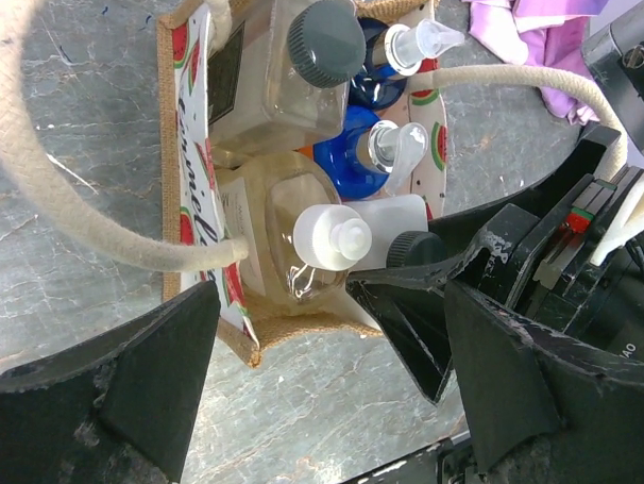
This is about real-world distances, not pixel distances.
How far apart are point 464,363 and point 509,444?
33 mm

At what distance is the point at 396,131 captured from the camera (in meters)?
0.212

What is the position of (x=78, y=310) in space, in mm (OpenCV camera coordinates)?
(-170, 47, 293)

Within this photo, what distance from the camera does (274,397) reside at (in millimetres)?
379

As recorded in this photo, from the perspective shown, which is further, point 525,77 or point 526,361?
point 525,77

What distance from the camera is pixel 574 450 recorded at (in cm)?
6.8

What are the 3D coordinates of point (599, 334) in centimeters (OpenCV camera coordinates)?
(9.8, 3.3, 14.2)

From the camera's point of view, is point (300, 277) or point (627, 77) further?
point (300, 277)

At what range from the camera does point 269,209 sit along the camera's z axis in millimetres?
204

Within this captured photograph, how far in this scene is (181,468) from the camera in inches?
4.56

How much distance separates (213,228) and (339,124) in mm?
88

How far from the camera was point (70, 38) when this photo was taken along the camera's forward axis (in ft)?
0.925

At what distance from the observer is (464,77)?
0.245 metres

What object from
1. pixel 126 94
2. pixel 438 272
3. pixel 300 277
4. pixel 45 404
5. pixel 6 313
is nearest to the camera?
pixel 45 404

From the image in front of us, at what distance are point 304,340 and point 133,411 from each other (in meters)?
0.310

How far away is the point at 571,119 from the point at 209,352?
675mm

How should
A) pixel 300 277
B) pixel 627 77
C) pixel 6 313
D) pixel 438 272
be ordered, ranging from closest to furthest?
pixel 627 77 < pixel 438 272 < pixel 300 277 < pixel 6 313

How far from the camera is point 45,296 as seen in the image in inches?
11.13

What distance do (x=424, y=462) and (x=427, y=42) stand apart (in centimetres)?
46.2

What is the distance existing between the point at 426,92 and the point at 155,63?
0.201m

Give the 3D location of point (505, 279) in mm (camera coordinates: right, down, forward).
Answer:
(56, 11, 126)

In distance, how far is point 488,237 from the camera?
0.407 ft

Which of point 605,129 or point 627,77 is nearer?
point 627,77
